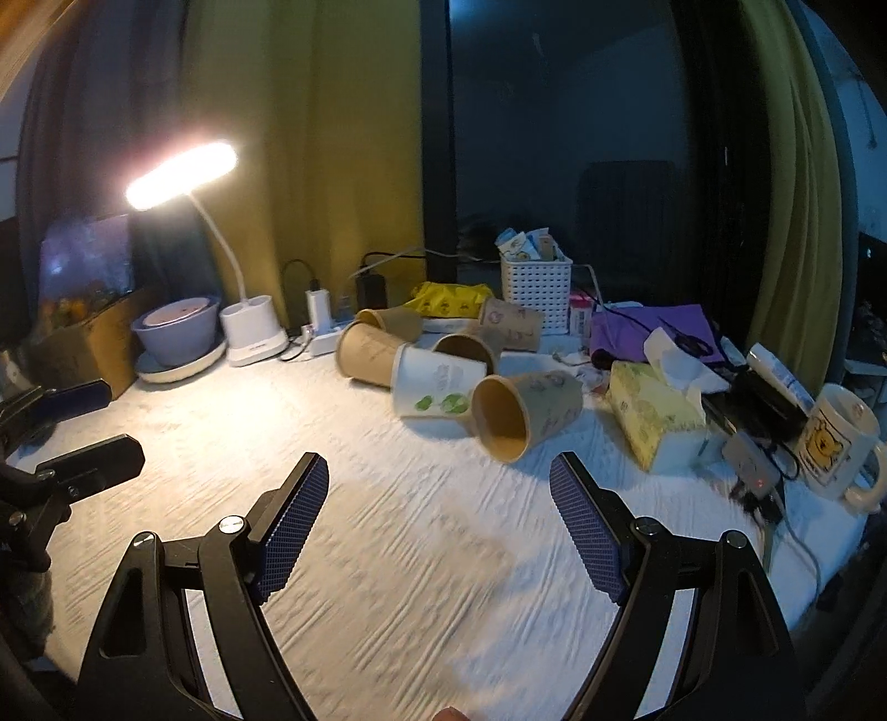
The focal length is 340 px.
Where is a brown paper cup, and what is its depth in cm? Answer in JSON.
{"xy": [513, 424], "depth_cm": 29.4}
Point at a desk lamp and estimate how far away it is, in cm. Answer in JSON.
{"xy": [250, 324], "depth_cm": 48.4}
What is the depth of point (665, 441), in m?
0.223
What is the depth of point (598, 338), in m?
0.430
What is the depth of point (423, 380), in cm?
30.5
